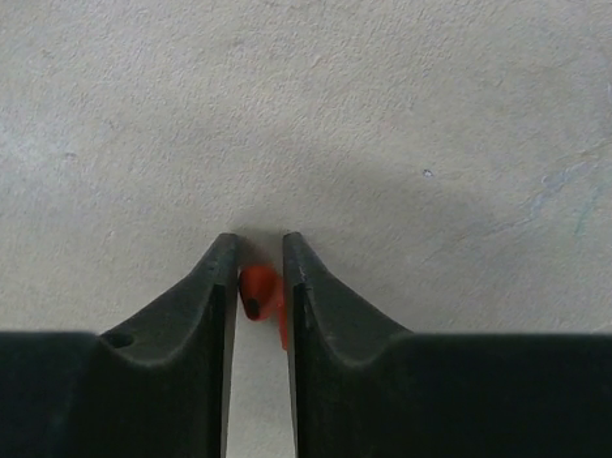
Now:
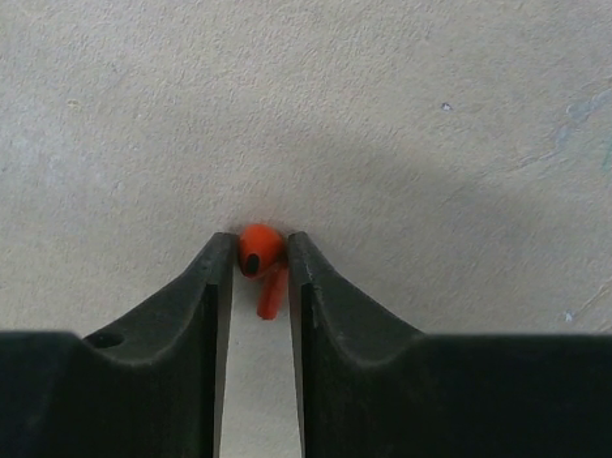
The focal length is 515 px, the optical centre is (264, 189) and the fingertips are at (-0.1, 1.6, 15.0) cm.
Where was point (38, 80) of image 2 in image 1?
[38, 132]
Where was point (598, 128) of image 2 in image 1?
[571, 198]
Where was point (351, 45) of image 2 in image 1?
[339, 112]
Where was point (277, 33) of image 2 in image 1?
[268, 98]
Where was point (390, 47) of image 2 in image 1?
[376, 116]
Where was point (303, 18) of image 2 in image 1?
[294, 86]
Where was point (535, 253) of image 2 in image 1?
[510, 312]
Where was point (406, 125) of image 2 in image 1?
[389, 189]
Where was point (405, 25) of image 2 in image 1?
[390, 96]
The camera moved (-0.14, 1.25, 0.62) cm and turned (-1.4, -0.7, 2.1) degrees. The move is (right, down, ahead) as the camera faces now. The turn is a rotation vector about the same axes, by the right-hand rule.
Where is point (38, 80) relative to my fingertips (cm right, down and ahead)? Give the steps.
In image 1: (38, 132)
Lens distortion: small
Corrected for the turn = (38, 132) rotated by (1.4, 0.7, -2.1) degrees = (43, 128)
Shift in y = 128 - 80 = 48 px
Pixels from centre = 128 - 189 = -61 px
Depth = (focal length * move down - pixels from centre * move ahead) / shift = (515 * 1.25 - (-61) * 0.62) / 48 = (643.75 - (-37.82)) / 48 = 681.57 / 48 = 14.2 cm
Right of the camera = (x - centre x) * depth / focal length = (38 - 264) * 14.2 / 515 = -6.2 cm
Down from the camera = (y - centre y) * depth / focal length = (80 - 189) * 14.2 / 515 = -3.0 cm
From the fingertips = (right, down, depth) - fingertips = (-6.2, -3.0, 14.2) - (-0.1, 1.6, 15.0) = (-6.1, -4.6, -0.8) cm
Would closing now pinch that exact spot? no
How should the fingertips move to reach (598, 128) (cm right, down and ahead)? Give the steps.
In image 1: (571, 198)
Lens distortion: small
Corrected for the turn = (571, 198) rotated by (1.4, 0.7, -2.1) degrees = (580, 174)
Shift in y = 174 - 128 = 46 px
Pixels from centre = 174 - 189 = -15 px
Depth = (focal length * move down - pixels from centre * move ahead) / shift = (515 * 1.25 - (-15) * 0.62) / 46 = (643.75 - (-9.3)) / 46 = 653.05 / 46 = 14.2 cm
Right of the camera ~ 9.4 cm
Down from the camera ~ -1.7 cm
From the fingertips = (right, down, depth) - fingertips = (9.4, -1.7, 14.2) - (-0.1, 1.6, 15.0) = (9.5, -3.3, -0.8) cm
Would closing now pinch that exact spot? no
